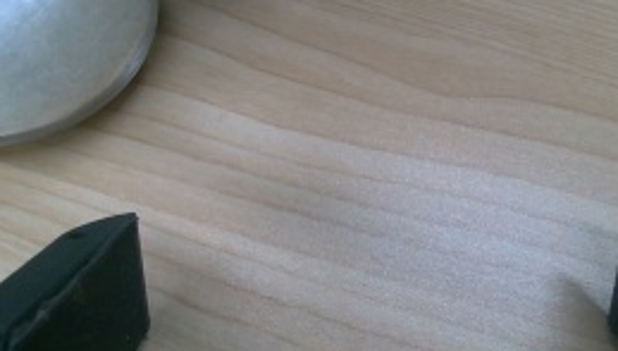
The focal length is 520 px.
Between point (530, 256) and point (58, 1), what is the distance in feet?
0.453

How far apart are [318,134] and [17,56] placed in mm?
81

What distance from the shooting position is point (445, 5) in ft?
0.603

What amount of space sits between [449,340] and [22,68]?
0.127m

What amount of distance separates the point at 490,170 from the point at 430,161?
0.69 inches

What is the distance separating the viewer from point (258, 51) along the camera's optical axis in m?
0.174

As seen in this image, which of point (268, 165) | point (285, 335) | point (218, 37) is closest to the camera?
point (285, 335)

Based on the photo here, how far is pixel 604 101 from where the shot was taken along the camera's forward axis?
16.2cm

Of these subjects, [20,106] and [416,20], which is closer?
[20,106]

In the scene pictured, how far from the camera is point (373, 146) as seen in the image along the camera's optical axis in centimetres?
15.4

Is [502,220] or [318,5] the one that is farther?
[318,5]

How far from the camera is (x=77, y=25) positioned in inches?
5.44

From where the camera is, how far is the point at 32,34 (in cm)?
13.1

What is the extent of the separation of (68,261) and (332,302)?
0.232 ft

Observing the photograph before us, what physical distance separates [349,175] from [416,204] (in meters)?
0.021

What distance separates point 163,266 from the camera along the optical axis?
5.38 inches

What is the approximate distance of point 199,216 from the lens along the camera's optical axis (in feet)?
0.472

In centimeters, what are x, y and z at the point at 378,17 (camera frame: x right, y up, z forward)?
(2.4, 5.5, 18.2)

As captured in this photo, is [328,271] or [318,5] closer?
[328,271]

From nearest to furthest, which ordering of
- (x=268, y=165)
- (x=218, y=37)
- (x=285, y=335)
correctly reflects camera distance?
(x=285, y=335), (x=268, y=165), (x=218, y=37)

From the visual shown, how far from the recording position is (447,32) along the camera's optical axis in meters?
0.178

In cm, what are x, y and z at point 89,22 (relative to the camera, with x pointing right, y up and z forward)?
(-5.8, 4.0, 14.0)

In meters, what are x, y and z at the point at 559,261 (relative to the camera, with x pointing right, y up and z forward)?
(0.067, -0.023, 0.136)
